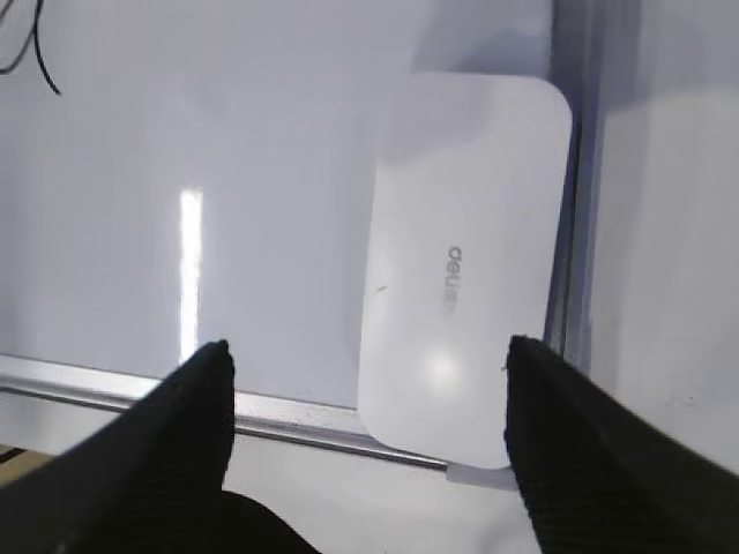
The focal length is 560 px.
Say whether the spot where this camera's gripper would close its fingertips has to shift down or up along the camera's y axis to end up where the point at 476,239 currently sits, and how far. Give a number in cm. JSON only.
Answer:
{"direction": "up", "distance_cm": 3.1}

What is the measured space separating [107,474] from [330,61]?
187 mm

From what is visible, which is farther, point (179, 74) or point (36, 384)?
point (36, 384)

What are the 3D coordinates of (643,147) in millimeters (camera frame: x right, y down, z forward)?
(97, -39, 204)

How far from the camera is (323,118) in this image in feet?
0.754

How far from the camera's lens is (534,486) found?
0.345 feet

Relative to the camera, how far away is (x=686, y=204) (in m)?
0.203

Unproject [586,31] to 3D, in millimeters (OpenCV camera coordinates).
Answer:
(74, -77, 197)

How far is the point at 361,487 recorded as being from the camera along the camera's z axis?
253 millimetres

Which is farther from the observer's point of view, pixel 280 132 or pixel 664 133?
pixel 280 132

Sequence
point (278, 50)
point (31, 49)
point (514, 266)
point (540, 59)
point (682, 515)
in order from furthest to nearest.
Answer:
point (31, 49) > point (278, 50) > point (540, 59) > point (514, 266) > point (682, 515)

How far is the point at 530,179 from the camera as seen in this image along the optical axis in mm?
178

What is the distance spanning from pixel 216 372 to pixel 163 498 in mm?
27

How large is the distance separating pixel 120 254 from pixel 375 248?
13.9 cm

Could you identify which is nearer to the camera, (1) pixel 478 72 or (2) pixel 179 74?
(1) pixel 478 72

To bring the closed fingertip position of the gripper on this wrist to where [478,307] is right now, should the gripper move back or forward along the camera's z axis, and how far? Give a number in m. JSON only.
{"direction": "forward", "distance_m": 0.065}

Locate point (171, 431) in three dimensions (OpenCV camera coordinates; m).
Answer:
(-0.030, 0.026, 0.086)

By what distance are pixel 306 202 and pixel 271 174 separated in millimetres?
19

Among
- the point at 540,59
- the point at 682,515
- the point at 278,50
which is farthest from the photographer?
the point at 278,50

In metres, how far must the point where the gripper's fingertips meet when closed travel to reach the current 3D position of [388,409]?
0.087

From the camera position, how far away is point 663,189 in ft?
0.671

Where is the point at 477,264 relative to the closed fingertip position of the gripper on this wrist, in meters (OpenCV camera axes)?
(0.035, -0.022, 0.063)

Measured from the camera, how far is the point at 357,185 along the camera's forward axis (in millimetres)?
229

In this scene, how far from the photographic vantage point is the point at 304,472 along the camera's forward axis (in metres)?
0.261

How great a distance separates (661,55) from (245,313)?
0.190 meters

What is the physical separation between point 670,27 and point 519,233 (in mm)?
93

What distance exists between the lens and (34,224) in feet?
0.914
